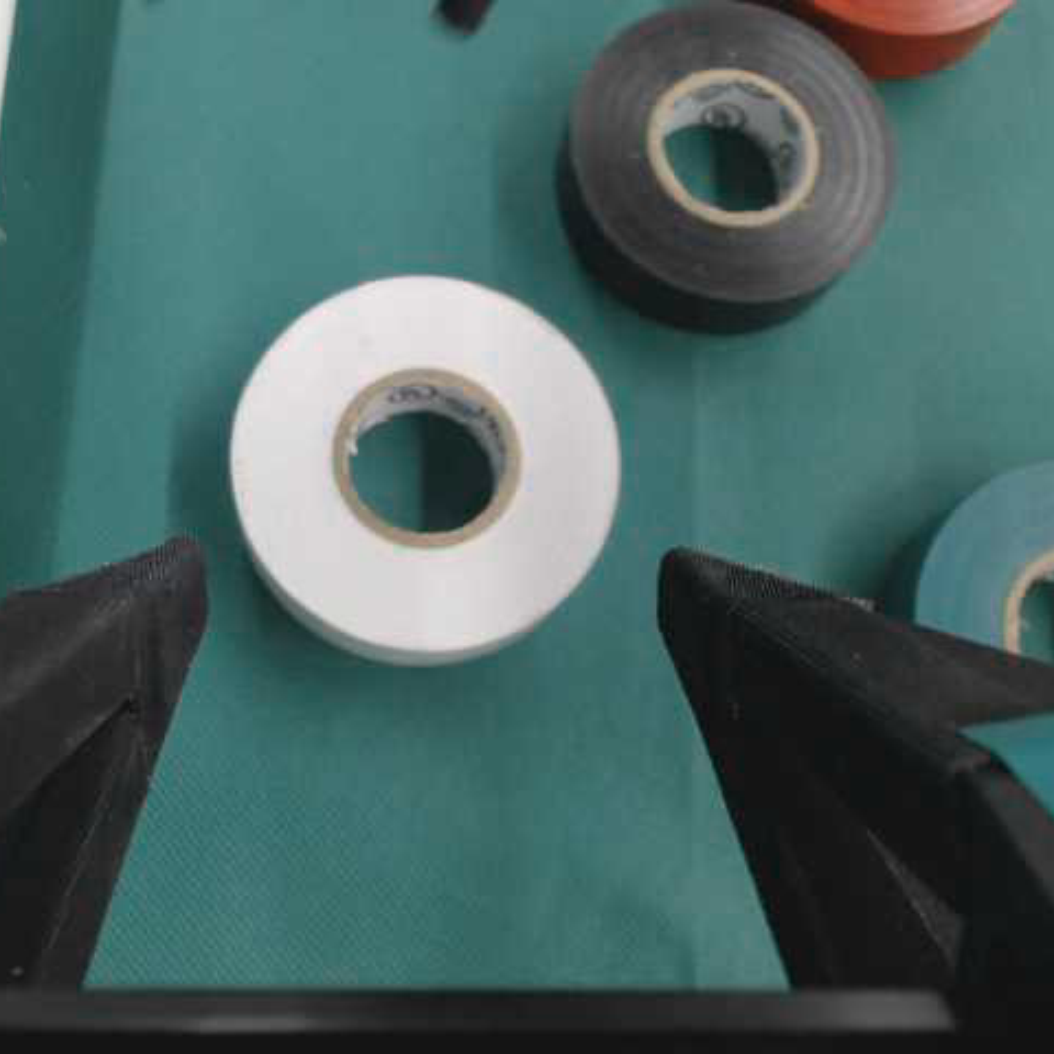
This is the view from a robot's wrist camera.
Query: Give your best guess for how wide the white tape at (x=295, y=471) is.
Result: Just about 7.5cm.
